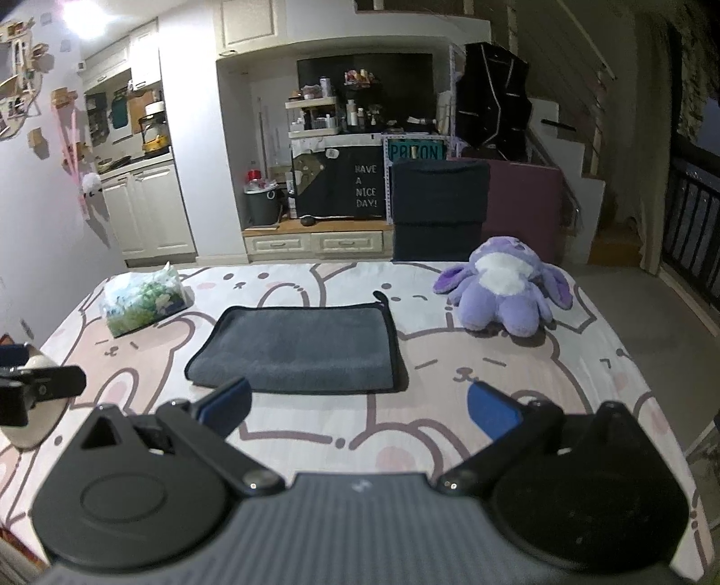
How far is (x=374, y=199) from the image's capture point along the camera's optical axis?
2.15 m

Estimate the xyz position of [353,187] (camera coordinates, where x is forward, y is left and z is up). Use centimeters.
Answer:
(212.2, 4.5, 78.0)

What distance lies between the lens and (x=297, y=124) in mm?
1926

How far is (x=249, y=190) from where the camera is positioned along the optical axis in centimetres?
216.8

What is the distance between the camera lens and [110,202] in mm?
2130

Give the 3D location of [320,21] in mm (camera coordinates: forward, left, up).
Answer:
(1399, 233, 1630)

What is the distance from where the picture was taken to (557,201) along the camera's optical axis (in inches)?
68.41

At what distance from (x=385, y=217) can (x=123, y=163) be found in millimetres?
2253

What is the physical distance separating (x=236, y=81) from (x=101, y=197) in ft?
4.71

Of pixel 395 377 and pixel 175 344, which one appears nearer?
pixel 395 377

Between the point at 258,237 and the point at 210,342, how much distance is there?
1.92 meters

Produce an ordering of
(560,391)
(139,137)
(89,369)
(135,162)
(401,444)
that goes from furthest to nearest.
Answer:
1. (139,137)
2. (135,162)
3. (89,369)
4. (560,391)
5. (401,444)

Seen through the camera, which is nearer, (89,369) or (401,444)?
(401,444)

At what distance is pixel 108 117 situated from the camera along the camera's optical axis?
6.890ft

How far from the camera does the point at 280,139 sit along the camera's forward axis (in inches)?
90.64

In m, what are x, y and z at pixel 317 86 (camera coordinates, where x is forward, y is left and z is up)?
(1.805, 0.274, 1.402)

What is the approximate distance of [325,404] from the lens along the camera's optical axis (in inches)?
16.31

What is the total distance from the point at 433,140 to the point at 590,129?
1129 millimetres

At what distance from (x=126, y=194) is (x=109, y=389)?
245.0cm

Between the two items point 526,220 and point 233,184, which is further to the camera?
point 233,184

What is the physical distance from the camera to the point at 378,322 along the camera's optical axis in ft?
1.73

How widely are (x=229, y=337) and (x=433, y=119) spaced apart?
2199 mm

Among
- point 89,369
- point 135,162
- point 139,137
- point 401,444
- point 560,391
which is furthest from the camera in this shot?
point 139,137
